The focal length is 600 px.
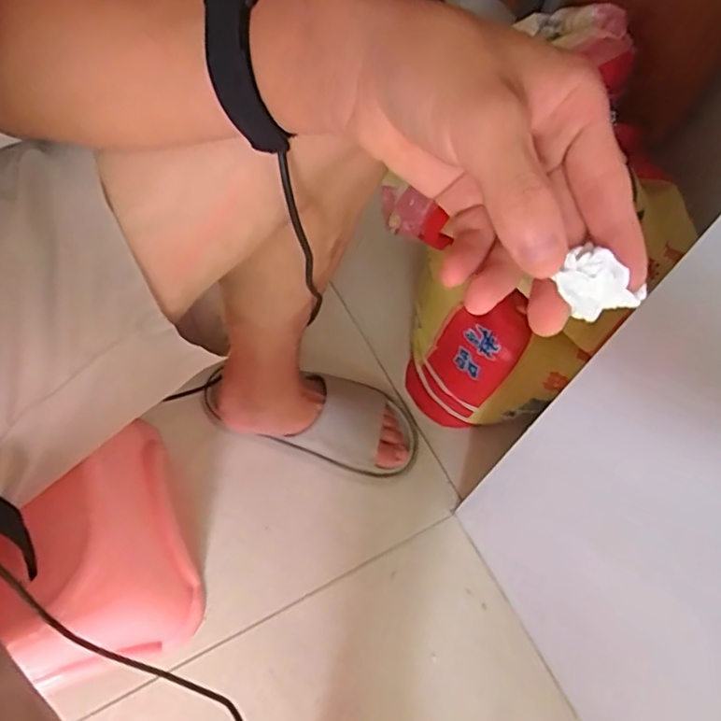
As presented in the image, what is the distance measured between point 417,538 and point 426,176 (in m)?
0.529

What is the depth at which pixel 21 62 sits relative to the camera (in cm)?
28.6

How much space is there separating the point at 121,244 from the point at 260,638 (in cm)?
48.2

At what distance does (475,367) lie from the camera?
0.680m

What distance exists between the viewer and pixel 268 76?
0.253 m

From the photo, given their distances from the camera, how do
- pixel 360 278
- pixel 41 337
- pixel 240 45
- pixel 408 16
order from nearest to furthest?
pixel 408 16, pixel 240 45, pixel 41 337, pixel 360 278

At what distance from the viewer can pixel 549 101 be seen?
22.8 cm

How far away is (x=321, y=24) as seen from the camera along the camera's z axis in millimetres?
233

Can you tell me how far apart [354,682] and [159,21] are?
2.052ft

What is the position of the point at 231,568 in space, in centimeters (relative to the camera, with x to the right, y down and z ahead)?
(-14.8, 23.8, 68.8)

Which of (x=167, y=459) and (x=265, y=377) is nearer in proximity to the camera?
(x=265, y=377)

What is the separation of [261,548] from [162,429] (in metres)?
0.190

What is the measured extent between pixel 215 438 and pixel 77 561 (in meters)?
0.285

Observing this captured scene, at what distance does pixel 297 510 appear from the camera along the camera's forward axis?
717 millimetres

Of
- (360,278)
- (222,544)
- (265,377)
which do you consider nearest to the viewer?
(265,377)

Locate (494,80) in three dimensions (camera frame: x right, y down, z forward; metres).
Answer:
(0.045, -0.094, 0.203)

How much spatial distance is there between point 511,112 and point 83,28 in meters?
0.206

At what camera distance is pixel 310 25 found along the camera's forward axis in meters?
0.235

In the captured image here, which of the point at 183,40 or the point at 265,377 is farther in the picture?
the point at 265,377

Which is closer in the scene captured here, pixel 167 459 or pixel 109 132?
pixel 109 132

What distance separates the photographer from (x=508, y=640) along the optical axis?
2.182ft

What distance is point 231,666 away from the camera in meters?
0.637

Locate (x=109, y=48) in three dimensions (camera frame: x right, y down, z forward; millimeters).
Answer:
(-115, -143, 275)
